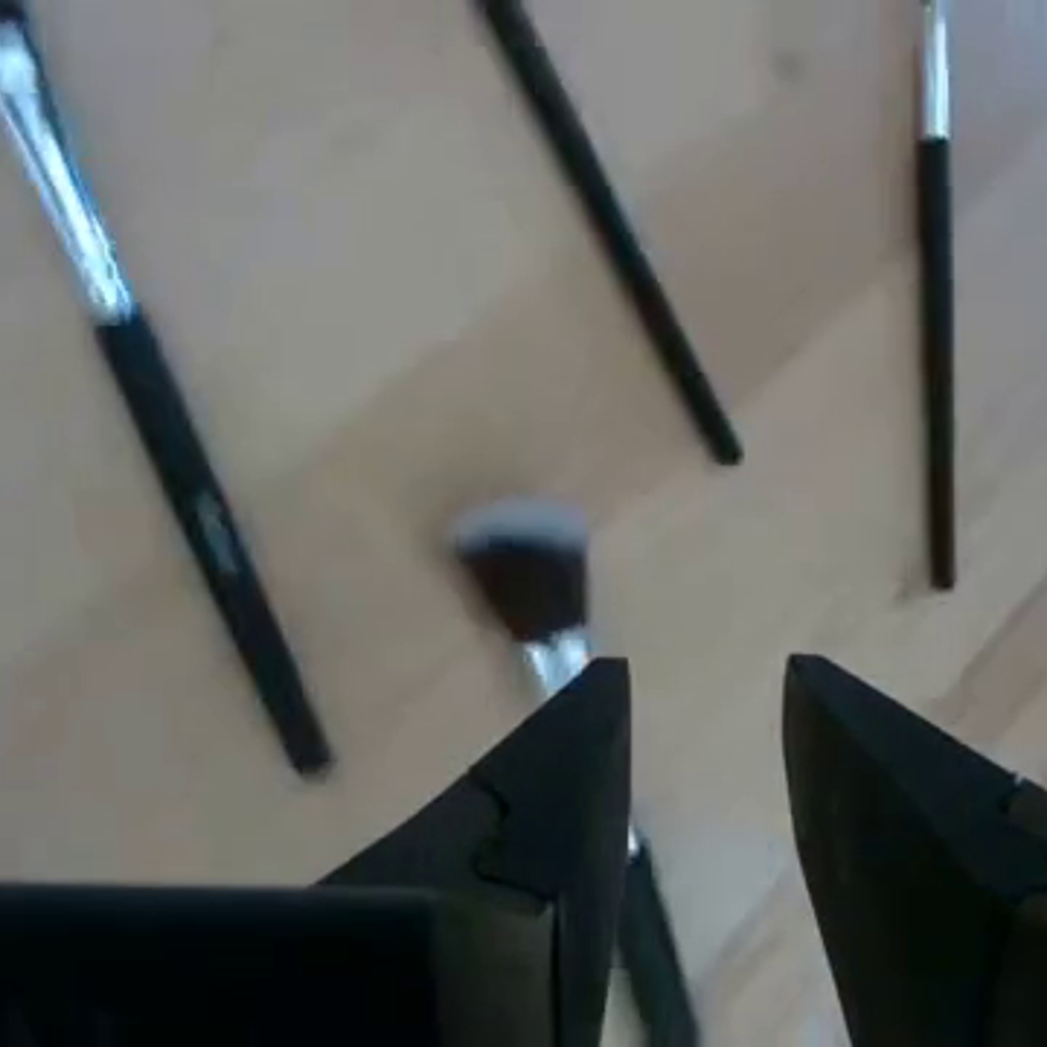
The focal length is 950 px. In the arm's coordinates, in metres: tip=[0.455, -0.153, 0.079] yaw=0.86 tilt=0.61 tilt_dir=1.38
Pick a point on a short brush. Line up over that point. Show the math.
Short brush: at (533, 591)
Where the gripper would land: (435, 617)
Offset right in the picture ≈ 0.021 m
Offset up in the picture ≈ 0.003 m
Picture right, in the arm's axes = (cos(yaw), sin(yaw)) = (cos(0.86), sin(0.86)) = (0.652, 0.758)
Picture up, in the arm's axes = (-sin(yaw), cos(yaw)) = (-0.758, 0.652)
Move = offset right · picture right + offset up · picture up = 0.021 · (0.652, 0.758) + 0.003 · (-0.758, 0.652) = (0.011, 0.018) m
New position = tip + move = (0.455, -0.153) + (0.011, 0.018) = (0.466, -0.135) m
Distance to move = √(0.011² + 0.018²) = 0.021 m
Already lined up (within 0.02 m)? 0.021 ≥ 0.02, so no
